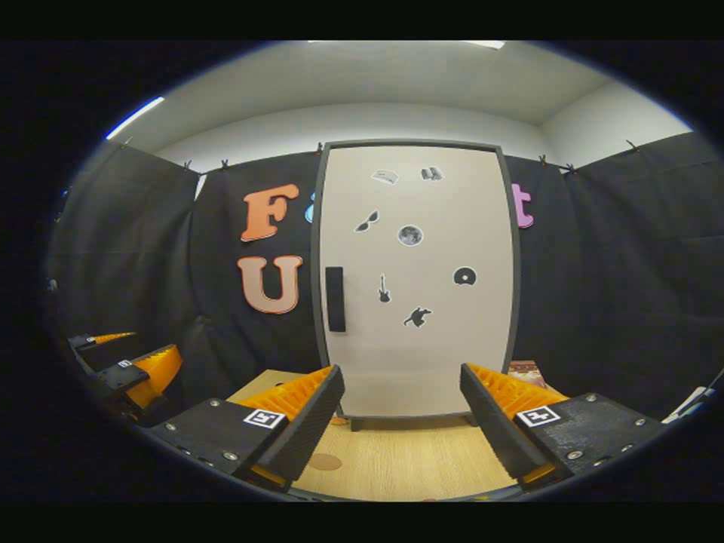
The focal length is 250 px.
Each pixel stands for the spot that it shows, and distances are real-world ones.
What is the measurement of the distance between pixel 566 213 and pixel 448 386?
3.998ft

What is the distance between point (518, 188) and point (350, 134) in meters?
1.411

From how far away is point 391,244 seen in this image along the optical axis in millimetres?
440

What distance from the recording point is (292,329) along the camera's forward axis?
1081mm

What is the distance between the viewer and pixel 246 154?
5.754 ft

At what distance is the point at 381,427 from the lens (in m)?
0.613

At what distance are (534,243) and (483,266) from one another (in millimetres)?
804

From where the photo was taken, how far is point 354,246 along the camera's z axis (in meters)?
0.450

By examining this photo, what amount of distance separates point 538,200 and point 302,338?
1.433m

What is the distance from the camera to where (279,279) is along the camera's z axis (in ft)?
3.536

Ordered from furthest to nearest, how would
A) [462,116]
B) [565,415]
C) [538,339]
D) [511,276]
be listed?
1. [462,116]
2. [538,339]
3. [511,276]
4. [565,415]

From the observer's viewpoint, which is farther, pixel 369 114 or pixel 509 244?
pixel 369 114

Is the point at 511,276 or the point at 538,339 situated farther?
the point at 538,339

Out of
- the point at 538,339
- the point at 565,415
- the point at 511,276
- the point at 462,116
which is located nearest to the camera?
the point at 565,415

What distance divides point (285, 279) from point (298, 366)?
49.1 cm

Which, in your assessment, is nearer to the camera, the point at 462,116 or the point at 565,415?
the point at 565,415

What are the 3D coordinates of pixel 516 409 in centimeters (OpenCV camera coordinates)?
(6.5, 6.9, 7.2)

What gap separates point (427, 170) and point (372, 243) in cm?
21.0

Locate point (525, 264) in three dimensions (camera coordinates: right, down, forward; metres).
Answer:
(0.757, -0.044, 0.936)

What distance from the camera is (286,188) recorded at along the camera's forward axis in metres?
1.089

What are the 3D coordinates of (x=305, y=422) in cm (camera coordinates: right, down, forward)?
(-2.8, 7.3, 8.3)

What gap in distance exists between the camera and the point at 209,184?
1.104 m

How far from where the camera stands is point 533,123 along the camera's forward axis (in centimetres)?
161.7
